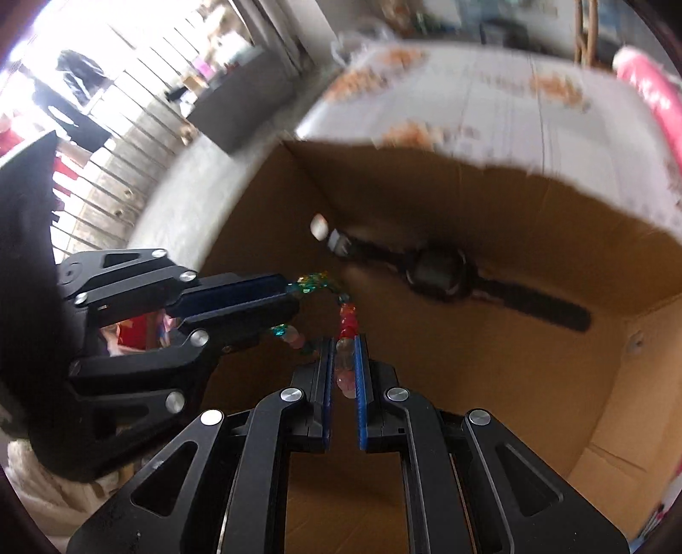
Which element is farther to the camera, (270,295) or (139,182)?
(139,182)

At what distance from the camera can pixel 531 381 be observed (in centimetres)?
14.7

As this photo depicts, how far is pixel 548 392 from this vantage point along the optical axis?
0.138 m

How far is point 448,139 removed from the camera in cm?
24.3

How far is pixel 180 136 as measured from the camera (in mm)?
1733

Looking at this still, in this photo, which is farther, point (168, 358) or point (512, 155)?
point (512, 155)

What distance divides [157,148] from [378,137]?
2.393 m

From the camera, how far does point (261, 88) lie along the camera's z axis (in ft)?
3.654

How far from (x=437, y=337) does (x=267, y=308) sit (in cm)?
13.0

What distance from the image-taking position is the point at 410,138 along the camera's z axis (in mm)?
261

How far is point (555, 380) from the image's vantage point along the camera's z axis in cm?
13.8

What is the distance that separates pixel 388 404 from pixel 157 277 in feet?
0.389

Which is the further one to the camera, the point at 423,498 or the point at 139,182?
the point at 139,182

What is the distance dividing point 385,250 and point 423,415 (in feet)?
0.543

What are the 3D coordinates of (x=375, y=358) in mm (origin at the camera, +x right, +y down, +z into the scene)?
(21, 62, 201)

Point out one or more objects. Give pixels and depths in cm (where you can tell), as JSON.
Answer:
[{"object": "box floor", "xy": [490, 384], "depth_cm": 16.0}, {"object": "open cardboard box", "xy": [533, 200]}, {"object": "barred window", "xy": [139, 140]}]

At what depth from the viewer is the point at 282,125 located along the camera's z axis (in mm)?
1178

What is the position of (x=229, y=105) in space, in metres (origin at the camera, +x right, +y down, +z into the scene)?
(-0.644, -0.946, 1.077)
